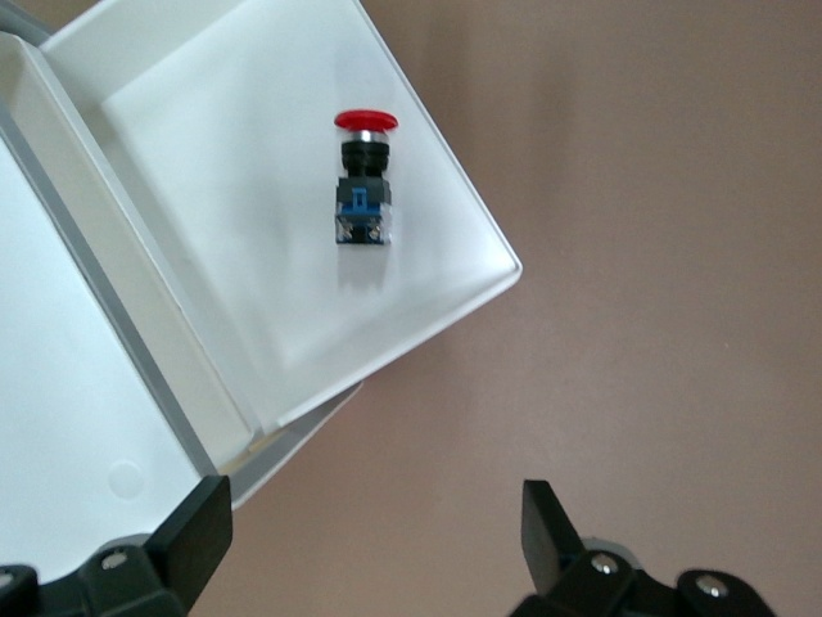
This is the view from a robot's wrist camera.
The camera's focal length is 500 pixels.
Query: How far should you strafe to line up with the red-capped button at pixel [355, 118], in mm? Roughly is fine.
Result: 22 millimetres left
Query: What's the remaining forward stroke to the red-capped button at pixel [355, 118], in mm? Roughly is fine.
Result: 146 millimetres
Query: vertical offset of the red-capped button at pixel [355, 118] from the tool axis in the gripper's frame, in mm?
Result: 156 millimetres up
